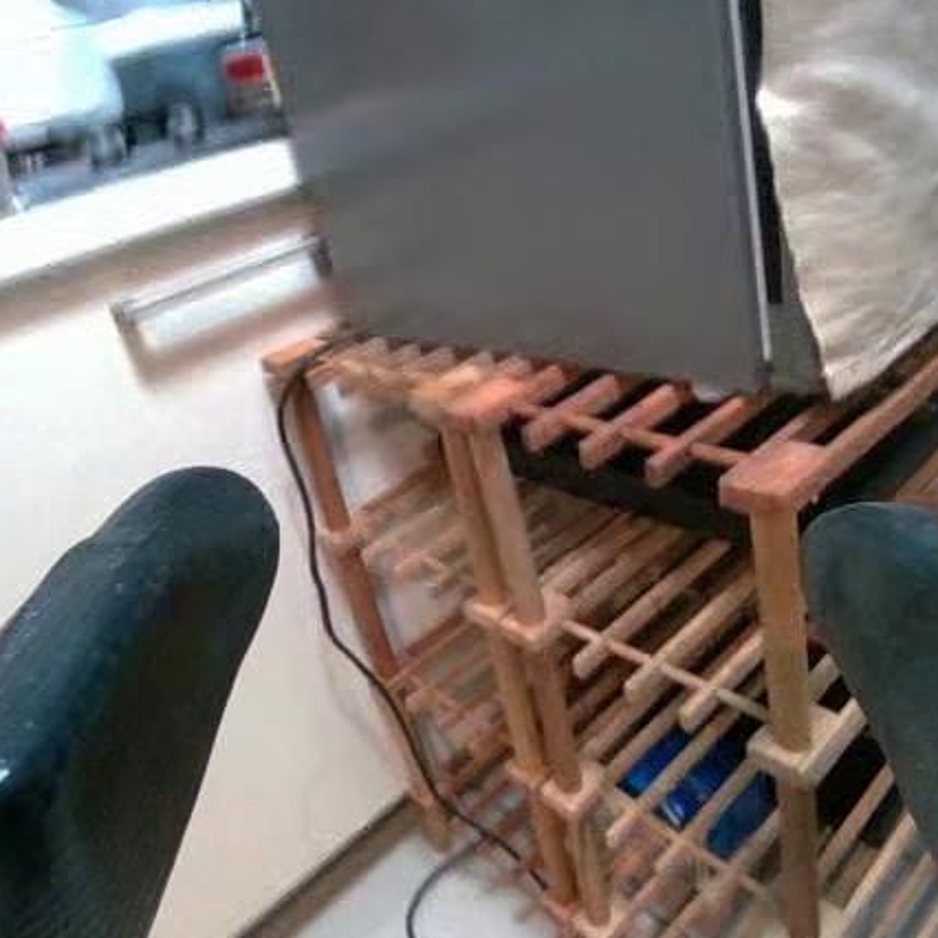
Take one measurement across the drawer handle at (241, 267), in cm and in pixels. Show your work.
Real size ~ 18.4 cm
Opposite edges: (115, 318), (318, 237)
Apparent size = sqrt((318 - 115)**2 + (318 - 237)**2) = 219 px
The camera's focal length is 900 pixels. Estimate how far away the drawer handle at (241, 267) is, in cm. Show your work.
Distance from the camera = focal length * real size / apparent size = 900 * 18.4 / 219 = 75.6 cm
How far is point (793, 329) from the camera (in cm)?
44.4
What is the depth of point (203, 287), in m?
0.722
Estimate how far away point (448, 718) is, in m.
0.974
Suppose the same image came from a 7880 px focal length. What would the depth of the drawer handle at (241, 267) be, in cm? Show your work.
Distance from the camera = focal length * real size / apparent size = 7880 * 18.4 / 219 = 662.1 cm
